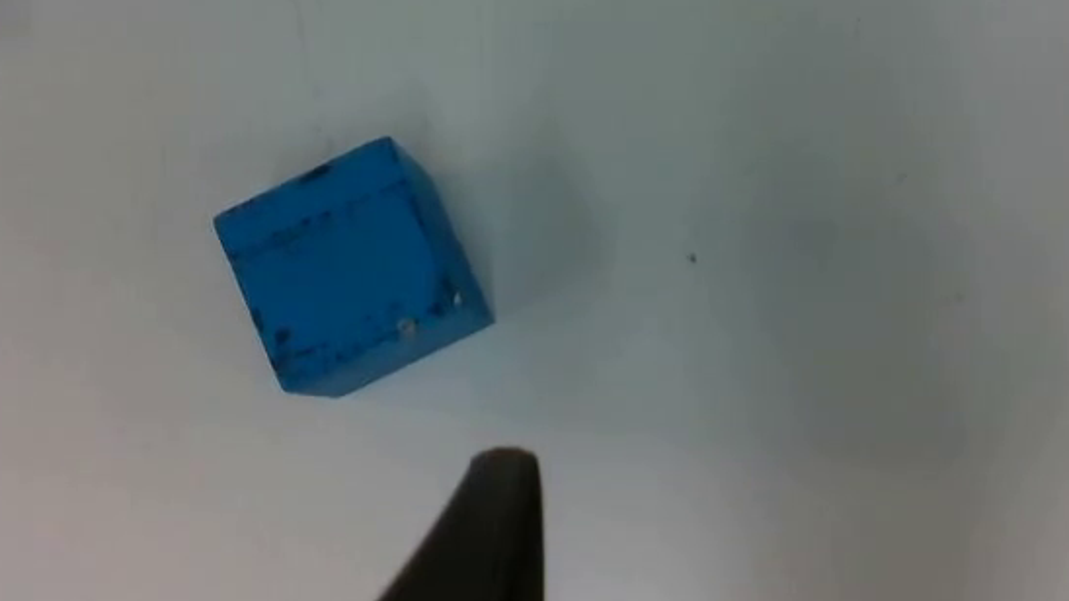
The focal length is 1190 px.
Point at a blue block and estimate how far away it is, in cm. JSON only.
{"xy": [346, 268], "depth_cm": 30.0}
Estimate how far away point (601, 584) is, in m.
0.328
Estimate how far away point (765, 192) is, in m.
0.346
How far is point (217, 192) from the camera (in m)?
0.361
